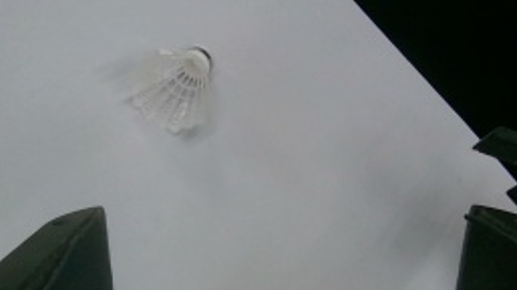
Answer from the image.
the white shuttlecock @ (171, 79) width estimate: 2.3 in
